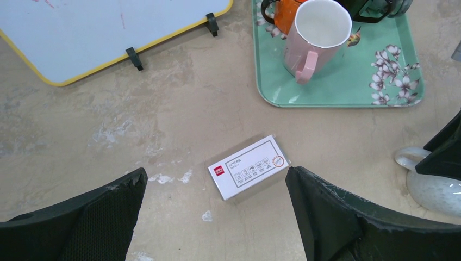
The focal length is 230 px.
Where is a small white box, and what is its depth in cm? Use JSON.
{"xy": [260, 160], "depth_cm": 35.2}
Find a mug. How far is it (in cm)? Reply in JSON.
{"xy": [319, 33], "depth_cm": 35.4}
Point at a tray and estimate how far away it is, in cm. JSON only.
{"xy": [370, 77], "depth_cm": 43.4}
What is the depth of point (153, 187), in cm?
36.8
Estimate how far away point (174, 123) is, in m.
0.40
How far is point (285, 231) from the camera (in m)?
0.36
